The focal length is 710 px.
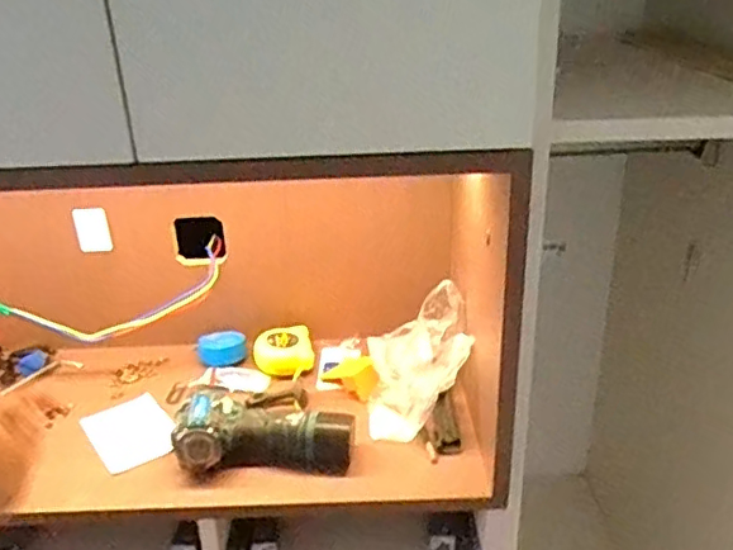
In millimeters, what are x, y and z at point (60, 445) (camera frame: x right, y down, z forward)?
(-362, 201, 828)

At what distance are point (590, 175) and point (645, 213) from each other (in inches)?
5.27

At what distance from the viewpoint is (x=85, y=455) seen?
0.811 metres

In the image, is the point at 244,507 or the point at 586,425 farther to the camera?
the point at 586,425

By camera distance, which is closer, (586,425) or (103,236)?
(103,236)

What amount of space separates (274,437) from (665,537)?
2.654 feet

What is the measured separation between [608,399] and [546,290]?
247 millimetres

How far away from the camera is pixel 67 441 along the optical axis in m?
0.832

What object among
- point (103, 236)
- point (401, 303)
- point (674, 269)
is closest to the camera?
point (103, 236)

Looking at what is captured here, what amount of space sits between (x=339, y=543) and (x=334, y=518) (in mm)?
28

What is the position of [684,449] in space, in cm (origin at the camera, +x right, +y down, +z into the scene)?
(55.4, 30.4, 124.2)

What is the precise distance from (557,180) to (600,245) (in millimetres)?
162

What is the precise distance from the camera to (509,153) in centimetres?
59.1

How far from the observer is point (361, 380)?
34.70 inches

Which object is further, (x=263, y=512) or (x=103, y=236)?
(x=103, y=236)

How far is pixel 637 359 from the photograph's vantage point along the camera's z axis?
1.315 metres

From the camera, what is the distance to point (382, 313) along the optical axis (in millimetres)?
1158

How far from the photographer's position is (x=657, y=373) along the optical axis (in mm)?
1292

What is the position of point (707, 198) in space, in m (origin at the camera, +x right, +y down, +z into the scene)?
(0.583, -0.131, 1.221)

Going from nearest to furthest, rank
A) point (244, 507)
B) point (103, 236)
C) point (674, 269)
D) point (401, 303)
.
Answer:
point (244, 507) → point (103, 236) → point (401, 303) → point (674, 269)

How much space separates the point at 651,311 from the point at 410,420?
2.251ft

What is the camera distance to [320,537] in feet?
2.802

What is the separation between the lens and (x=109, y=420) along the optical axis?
86.5 cm
